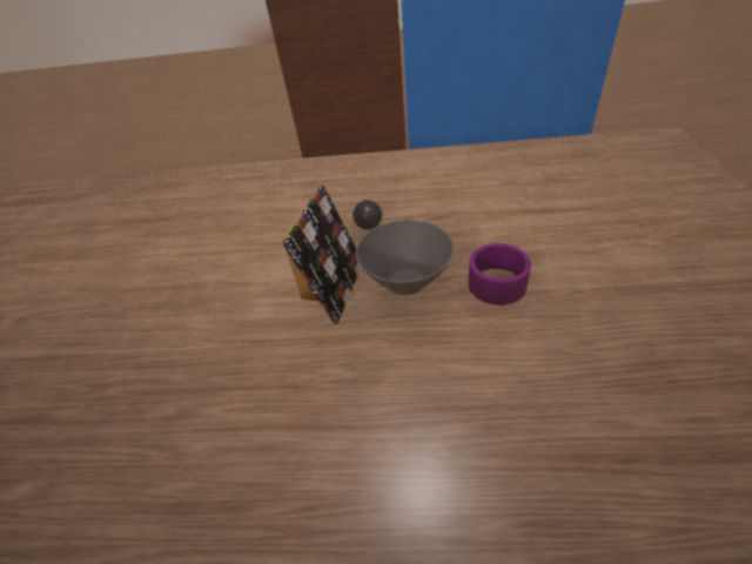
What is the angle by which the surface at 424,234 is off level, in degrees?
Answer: 62 degrees
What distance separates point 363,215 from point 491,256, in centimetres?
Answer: 24.4 cm
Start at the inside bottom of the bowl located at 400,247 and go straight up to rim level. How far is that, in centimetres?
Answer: 6.9 cm
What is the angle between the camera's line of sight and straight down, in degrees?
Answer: 47 degrees
